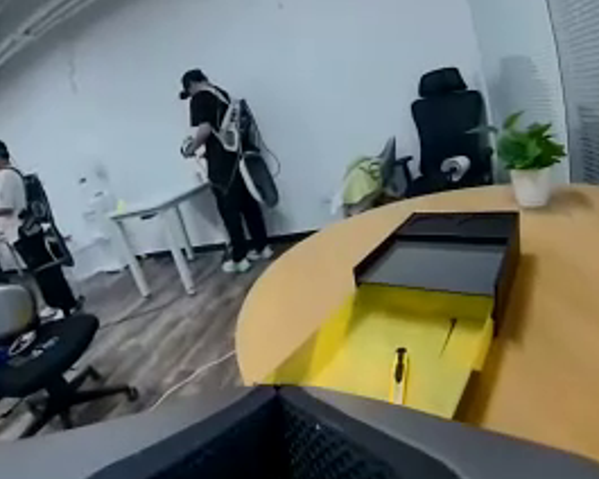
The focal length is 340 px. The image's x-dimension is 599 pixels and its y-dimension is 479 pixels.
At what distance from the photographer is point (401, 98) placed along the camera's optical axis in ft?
7.96

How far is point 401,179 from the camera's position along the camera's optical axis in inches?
95.92

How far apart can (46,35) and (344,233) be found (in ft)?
14.18

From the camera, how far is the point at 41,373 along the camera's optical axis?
1057 mm

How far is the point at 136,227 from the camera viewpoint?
11.358 feet

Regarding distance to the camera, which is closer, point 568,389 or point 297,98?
point 568,389

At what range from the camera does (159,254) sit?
138.77 inches

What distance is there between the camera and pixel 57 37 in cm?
292.3

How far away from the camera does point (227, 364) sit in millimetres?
1636

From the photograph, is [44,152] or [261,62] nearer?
[261,62]

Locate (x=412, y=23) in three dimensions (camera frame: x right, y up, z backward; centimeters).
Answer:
(85.4, 157.3, -218.3)

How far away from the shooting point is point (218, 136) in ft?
8.01

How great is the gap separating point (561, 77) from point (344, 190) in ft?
4.82

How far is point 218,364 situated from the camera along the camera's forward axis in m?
1.64

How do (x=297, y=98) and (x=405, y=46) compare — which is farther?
(x=297, y=98)

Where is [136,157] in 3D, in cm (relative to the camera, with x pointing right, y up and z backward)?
(-165.9, 82.7, -319.6)

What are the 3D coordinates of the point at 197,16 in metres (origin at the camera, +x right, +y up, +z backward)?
(-0.883, 1.950, -2.561)

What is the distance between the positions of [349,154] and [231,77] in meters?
1.21

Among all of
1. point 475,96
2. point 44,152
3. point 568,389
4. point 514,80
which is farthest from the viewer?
point 44,152

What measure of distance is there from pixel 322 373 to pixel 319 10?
8.952 ft

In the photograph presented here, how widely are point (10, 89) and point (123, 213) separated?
3.13 m

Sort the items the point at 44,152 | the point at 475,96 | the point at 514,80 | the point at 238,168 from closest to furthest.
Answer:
the point at 514,80
the point at 475,96
the point at 238,168
the point at 44,152

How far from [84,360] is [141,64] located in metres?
2.65
